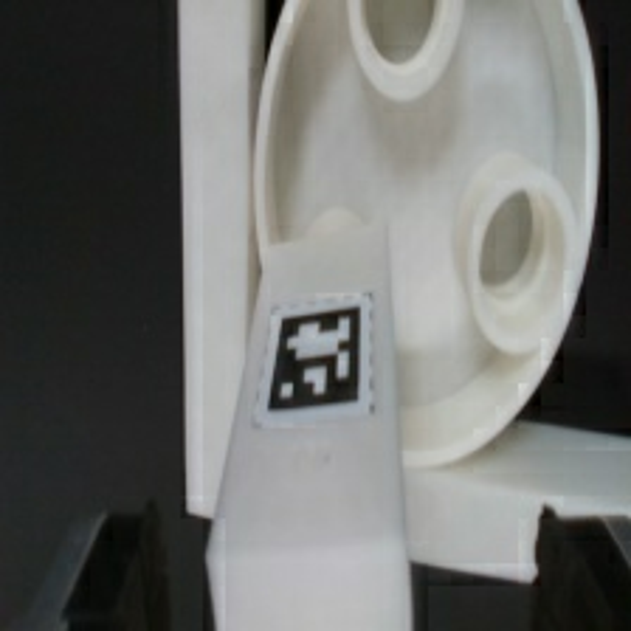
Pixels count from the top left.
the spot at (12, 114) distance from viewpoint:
16.7 cm
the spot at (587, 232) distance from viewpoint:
13.7 cm
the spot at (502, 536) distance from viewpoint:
15.6 cm
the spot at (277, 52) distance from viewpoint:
13.1 cm
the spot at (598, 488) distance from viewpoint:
15.2 cm
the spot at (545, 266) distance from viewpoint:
14.7 cm
